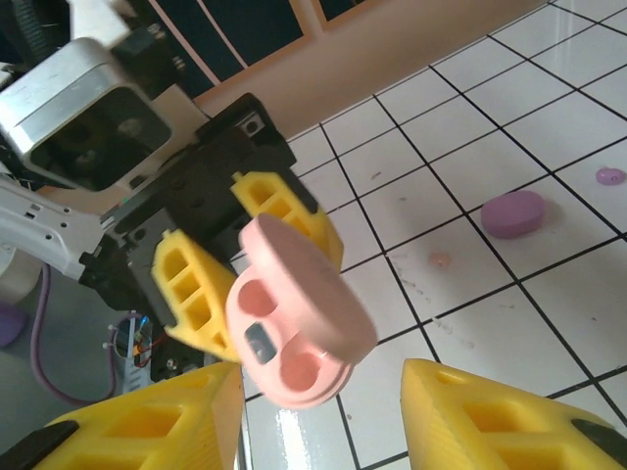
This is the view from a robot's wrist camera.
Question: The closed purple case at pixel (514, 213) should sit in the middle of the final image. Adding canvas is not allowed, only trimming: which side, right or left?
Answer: left

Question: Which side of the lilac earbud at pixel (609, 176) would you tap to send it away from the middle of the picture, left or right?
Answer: left

